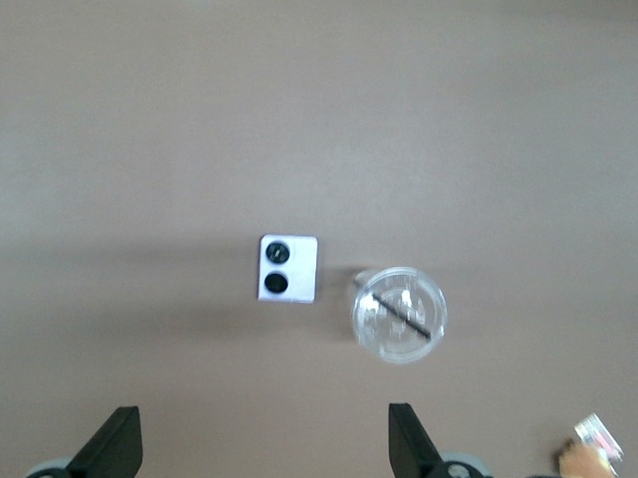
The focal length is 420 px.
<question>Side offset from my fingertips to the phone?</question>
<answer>Approximately 0.3 in right.</answer>
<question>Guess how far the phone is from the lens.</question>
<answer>It's roughly 22.1 in from the lens.</answer>
